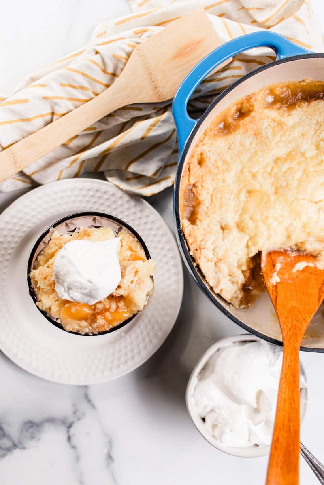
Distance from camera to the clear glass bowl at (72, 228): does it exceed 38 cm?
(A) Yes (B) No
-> (A)
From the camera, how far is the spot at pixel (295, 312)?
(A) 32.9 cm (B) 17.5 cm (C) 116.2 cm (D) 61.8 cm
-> (D)
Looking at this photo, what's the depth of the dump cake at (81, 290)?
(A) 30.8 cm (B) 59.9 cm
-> (B)
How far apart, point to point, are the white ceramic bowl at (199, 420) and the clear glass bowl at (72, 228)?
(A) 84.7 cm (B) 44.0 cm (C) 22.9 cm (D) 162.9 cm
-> (C)
